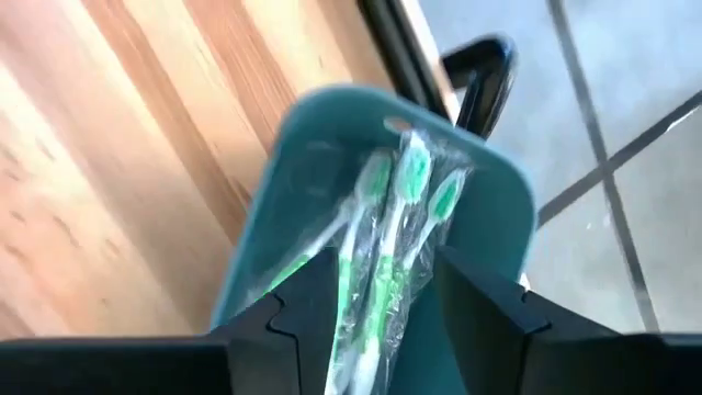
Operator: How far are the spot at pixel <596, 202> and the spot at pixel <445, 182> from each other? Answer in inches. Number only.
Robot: 69.8
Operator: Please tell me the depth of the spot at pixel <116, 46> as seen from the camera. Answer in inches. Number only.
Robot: 7.1
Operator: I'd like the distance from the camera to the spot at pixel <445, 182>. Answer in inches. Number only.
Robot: 7.3
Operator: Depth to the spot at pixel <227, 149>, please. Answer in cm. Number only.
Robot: 20.5
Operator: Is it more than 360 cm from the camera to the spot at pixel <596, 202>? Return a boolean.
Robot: false
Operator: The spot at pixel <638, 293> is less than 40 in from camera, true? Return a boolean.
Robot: false
